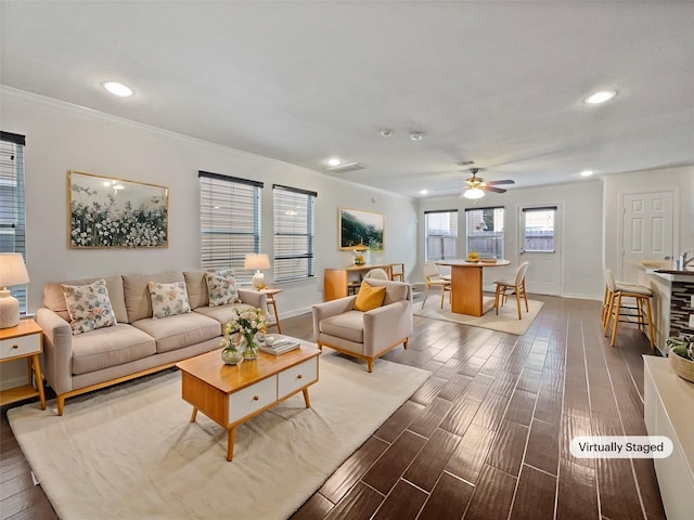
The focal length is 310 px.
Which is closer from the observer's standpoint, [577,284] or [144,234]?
[144,234]

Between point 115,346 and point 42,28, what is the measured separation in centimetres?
224

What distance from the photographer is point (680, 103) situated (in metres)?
2.80

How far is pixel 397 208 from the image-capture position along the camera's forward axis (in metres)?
8.22

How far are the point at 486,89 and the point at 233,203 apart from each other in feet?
11.3

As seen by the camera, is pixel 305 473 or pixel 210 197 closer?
pixel 305 473

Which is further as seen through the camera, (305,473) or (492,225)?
(492,225)

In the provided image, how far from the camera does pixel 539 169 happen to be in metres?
5.45

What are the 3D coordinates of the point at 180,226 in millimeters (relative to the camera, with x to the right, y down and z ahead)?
(-2105, -418, 3859)

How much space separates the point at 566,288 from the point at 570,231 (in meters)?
1.29

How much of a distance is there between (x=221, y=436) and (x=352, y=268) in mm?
4100

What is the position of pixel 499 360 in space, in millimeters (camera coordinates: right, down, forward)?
(1670, 1099, 3344)

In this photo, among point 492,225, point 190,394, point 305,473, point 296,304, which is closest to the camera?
point 305,473

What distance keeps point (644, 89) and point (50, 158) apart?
17.4ft

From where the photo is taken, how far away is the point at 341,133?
367cm

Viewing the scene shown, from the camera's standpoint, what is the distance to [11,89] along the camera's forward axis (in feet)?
8.59

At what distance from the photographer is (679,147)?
4.14m

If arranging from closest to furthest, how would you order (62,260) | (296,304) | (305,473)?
(305,473) → (62,260) → (296,304)

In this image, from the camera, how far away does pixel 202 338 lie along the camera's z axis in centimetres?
310

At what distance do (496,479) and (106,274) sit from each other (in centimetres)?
388

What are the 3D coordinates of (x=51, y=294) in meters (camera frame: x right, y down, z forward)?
(-2.67, 0.31, 2.76)

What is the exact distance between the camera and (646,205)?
554 cm

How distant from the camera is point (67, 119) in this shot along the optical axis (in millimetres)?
2959
